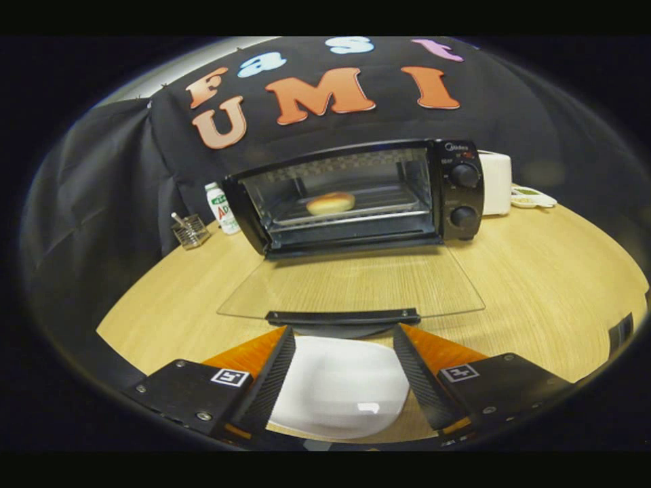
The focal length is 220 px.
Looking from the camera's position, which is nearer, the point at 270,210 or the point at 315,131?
the point at 270,210

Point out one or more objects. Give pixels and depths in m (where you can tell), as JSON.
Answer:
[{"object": "golden bun", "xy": [331, 203], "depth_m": 0.336}, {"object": "black toaster oven", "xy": [458, 192], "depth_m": 0.246}, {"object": "round wooden table", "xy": [546, 284]}, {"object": "empty white plate", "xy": [339, 386], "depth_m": 0.148}, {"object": "white appliance", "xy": [497, 183], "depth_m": 0.322}, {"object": "small clear holder", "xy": [190, 230]}]

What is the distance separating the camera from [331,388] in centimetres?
14.8

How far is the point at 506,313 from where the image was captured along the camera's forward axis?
6.27 inches

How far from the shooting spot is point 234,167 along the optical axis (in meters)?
0.80

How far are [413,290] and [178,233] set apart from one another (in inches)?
27.88

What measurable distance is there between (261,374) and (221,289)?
32.1cm

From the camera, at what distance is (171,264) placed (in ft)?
1.87

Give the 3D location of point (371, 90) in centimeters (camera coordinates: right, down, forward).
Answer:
(13.2, -56.3, 52.7)

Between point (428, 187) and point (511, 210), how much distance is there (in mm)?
298

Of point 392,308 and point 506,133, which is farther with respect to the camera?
point 506,133

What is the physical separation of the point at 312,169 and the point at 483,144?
0.68 metres

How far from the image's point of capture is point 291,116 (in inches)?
24.96

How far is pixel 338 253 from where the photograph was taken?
0.34 meters

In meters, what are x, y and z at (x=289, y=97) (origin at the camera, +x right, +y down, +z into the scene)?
(-0.135, -0.567, 0.585)

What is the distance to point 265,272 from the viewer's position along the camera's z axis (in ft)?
1.23

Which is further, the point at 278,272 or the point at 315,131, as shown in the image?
the point at 315,131

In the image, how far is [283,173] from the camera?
0.30 m
